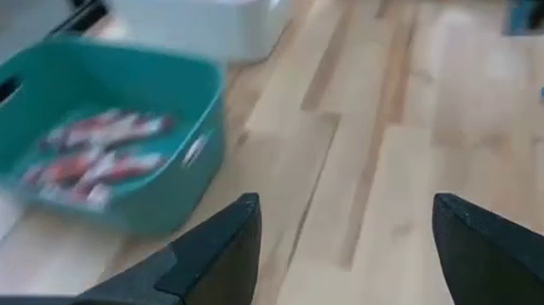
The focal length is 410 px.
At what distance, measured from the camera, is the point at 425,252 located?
293 millimetres

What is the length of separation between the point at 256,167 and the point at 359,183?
9.1cm

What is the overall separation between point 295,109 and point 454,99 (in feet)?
0.523

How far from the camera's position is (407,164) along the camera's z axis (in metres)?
0.348

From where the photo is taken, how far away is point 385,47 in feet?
1.520

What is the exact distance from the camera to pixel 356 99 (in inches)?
16.15

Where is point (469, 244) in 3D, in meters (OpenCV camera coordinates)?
(0.041, 0.019, 0.083)

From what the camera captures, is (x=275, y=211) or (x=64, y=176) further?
(x=64, y=176)

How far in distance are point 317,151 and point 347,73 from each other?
0.119 metres

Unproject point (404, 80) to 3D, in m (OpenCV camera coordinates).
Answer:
(0.140, -0.076, 0.420)

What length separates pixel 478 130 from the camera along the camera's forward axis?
0.364 meters

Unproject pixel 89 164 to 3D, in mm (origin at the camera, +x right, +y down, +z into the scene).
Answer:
(-155, 10, 369)

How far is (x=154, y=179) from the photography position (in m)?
0.268

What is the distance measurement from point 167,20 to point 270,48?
0.115 metres

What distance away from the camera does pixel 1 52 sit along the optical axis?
2132 millimetres

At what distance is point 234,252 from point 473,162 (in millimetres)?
316

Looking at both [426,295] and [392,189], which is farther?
[392,189]

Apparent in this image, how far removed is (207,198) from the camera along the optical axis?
349 mm

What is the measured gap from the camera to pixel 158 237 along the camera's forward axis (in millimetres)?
329

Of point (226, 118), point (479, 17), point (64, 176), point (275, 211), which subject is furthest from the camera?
point (479, 17)

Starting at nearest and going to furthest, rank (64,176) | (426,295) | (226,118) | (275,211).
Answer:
(426,295)
(275,211)
(64,176)
(226,118)

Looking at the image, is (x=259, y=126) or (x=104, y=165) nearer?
(x=104, y=165)

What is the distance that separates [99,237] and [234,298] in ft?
0.931
